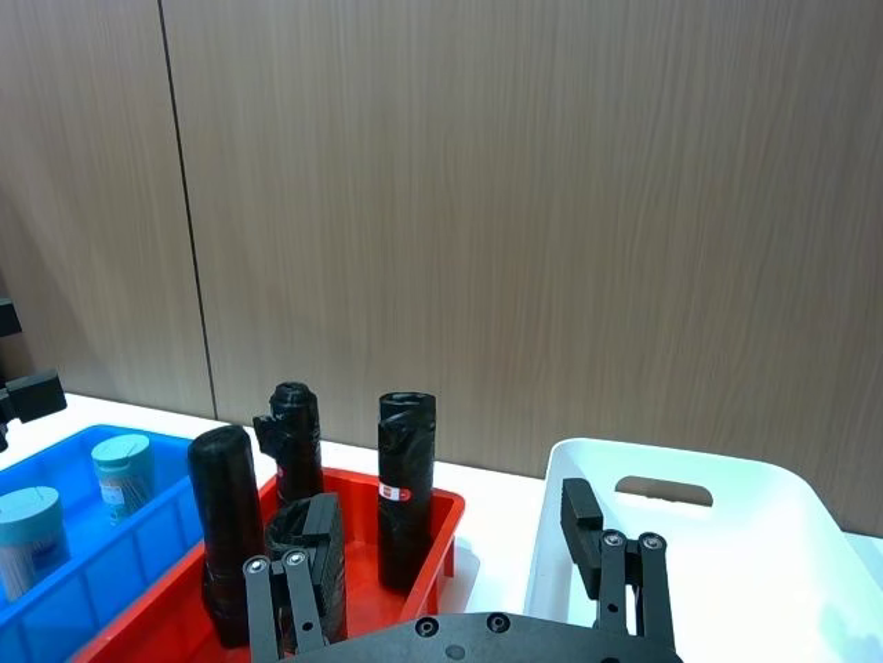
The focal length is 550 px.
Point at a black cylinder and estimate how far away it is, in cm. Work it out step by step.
Position in the image: (406, 427)
Endpoints: (407, 392), (407, 590)
Apparent size = 590 − 392 = 198 px
Physical size ≈ 16.3 cm
Depth = focal length × physical size / apparent size = 550 × 16.3 / 198 = 45.3 cm
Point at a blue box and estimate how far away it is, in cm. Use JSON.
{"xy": [117, 560], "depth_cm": 41.7}
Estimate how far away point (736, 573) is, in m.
0.44
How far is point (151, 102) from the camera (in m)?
0.62
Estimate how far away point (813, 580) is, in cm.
37.2
